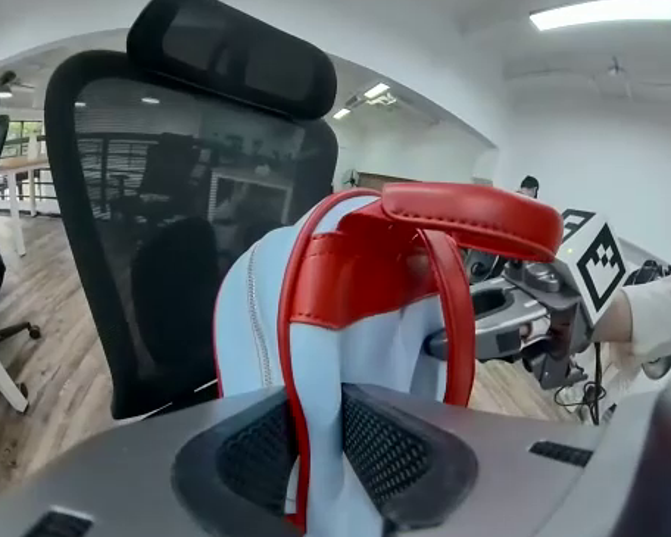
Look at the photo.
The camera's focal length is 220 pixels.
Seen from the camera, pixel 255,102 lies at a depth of 31.9 cm.
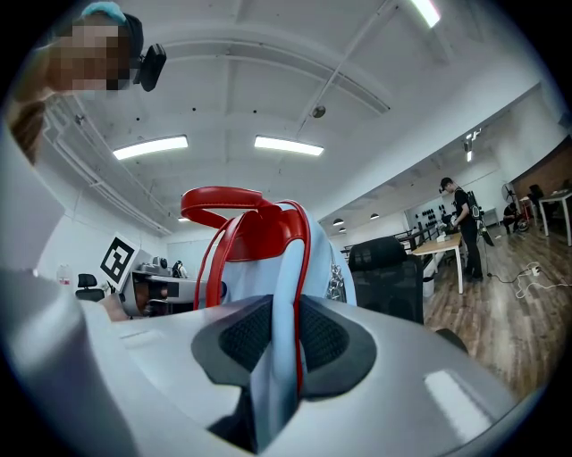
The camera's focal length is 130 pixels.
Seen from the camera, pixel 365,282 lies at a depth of 72.6 cm.
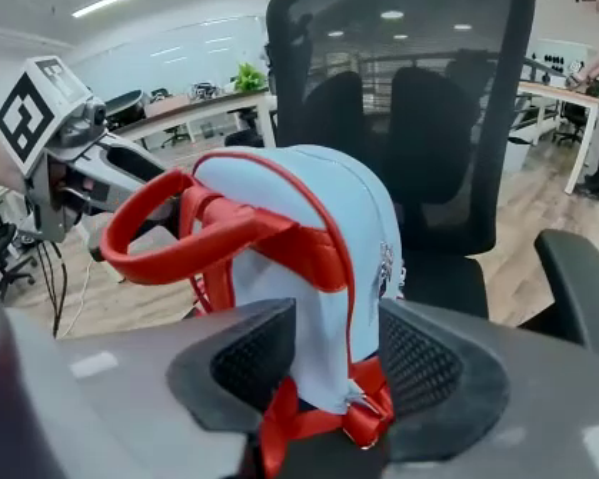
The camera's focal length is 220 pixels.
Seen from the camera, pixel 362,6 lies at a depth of 22.9 cm.
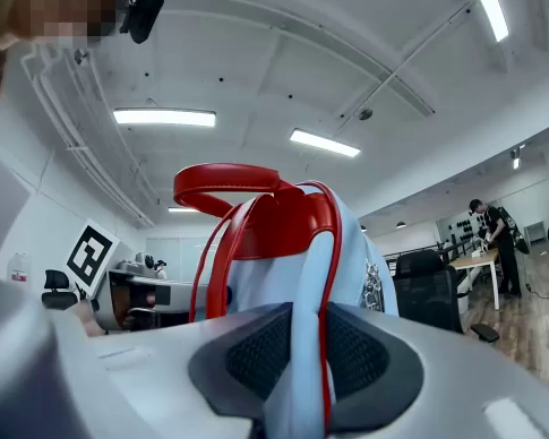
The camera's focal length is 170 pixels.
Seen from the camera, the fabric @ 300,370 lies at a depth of 8.7 cm.
